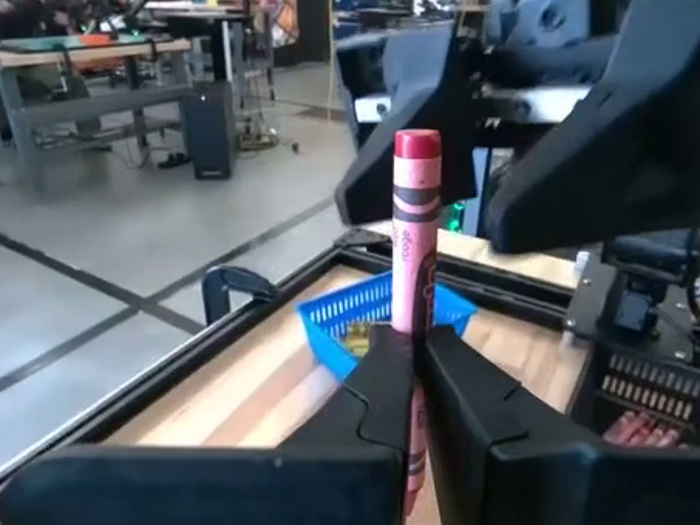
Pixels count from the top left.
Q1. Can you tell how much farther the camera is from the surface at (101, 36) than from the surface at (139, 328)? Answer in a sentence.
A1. Measured from the camera, the surface at (101, 36) sits behind the surface at (139, 328) by 1.2 m.

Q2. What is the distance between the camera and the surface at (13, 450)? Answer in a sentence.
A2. The surface at (13, 450) sits 1.5 m from the camera.

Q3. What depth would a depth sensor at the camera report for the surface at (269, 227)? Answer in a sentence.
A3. The surface at (269, 227) has a depth from the camera of 2.9 m.

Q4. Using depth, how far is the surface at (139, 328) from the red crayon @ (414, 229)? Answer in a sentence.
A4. Measured in 3D, the distance from the surface at (139, 328) to the red crayon @ (414, 229) is 2.1 m.

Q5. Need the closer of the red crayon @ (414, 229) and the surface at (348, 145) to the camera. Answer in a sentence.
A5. Between the red crayon @ (414, 229) and the surface at (348, 145), the lens is nearest to the red crayon @ (414, 229).

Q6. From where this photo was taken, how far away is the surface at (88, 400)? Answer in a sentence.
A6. The camera sees the surface at (88, 400) at a depth of 1.7 m.

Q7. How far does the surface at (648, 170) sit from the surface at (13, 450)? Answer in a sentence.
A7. The 3D distance between the surface at (13, 450) and the surface at (648, 170) comes to 1.8 m.

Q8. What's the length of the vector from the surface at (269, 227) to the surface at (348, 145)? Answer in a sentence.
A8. The distance from the surface at (269, 227) to the surface at (348, 145) is 1.8 m.

